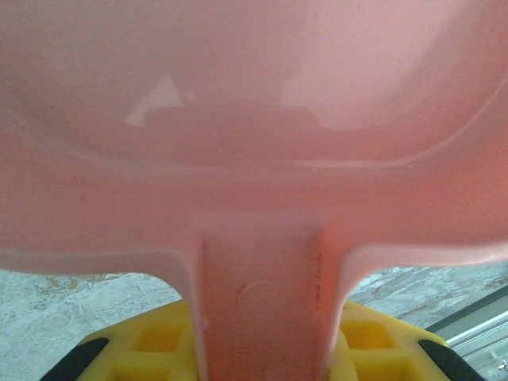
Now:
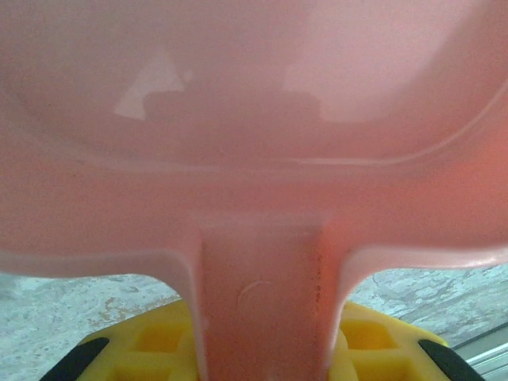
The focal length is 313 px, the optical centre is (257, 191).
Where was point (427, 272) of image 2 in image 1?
hidden
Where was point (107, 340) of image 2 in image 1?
on the gripper
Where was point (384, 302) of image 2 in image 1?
hidden
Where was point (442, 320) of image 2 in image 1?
[421, 292]
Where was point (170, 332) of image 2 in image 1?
moved
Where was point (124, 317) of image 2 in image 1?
[74, 281]
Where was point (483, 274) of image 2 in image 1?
hidden
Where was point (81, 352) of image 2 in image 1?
on the gripper
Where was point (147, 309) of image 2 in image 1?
hidden
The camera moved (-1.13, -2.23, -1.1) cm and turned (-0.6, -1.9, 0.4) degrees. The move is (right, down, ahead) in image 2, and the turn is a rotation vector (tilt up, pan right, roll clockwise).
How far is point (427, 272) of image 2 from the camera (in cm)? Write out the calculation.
Same point in image 1: hidden, so can't triangulate
Estimated depth ≈ 15.6 cm
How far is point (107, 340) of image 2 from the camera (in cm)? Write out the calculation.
Same point in image 1: it moves with the camera, so can't triangulate
Estimated depth ≈ 6.5 cm
